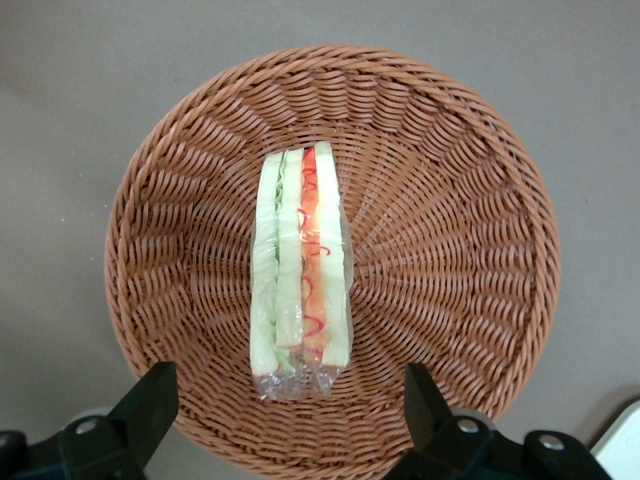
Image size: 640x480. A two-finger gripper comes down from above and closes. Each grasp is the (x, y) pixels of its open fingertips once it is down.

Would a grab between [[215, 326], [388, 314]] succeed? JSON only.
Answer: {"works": true}

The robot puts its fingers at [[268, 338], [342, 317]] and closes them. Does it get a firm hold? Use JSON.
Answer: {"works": false, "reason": "too_narrow"}

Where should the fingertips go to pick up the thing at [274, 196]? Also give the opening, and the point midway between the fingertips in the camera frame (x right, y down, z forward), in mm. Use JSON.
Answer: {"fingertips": [[227, 313], [374, 288]], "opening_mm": 78, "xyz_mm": [-12, 29, 202]}

